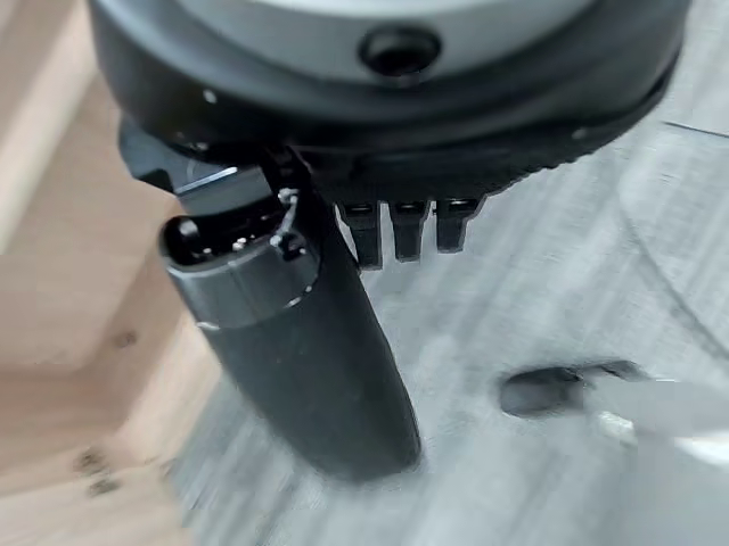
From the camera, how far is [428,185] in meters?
0.071

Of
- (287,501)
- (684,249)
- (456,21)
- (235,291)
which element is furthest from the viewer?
(287,501)

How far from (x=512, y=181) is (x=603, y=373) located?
1.720 ft

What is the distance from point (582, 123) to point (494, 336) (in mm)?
554

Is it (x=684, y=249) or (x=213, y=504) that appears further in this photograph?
(x=213, y=504)

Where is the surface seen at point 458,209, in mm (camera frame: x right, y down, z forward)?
(30, -23, 109)

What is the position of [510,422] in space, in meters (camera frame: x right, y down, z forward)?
(0.229, 0.216, 0.536)

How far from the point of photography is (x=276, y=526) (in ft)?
2.129

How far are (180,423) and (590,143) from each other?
87.0cm

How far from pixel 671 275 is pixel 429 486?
18.94 inches

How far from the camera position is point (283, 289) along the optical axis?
6.6 centimetres

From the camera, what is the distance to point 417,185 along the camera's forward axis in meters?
0.071

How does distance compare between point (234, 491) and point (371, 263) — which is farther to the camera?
point (234, 491)

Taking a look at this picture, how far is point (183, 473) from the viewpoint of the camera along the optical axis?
71.7cm

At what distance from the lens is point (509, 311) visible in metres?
0.565

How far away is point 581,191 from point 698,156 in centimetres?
15.5

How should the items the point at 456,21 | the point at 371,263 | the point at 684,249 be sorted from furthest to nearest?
1. the point at 684,249
2. the point at 371,263
3. the point at 456,21

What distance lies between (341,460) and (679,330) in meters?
0.594

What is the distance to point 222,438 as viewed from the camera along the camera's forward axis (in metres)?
0.722

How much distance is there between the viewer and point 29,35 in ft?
1.227

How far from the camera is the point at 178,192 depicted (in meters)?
0.062

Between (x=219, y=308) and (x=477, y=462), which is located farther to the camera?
(x=477, y=462)

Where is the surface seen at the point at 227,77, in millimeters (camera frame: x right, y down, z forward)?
(-18, -27, 45)
